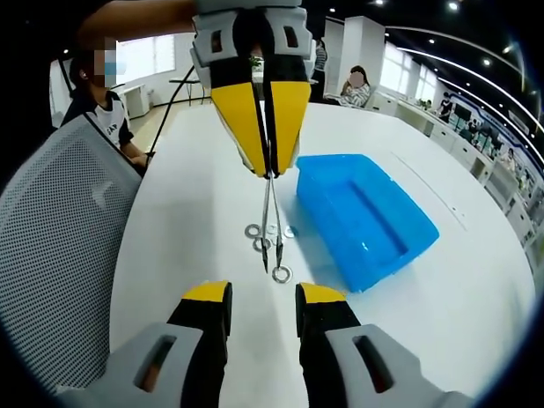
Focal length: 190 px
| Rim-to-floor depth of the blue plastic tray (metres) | 0.050m |
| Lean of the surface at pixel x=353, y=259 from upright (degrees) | 3° |
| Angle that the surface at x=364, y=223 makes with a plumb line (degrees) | 89° |
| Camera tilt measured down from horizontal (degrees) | 43° |
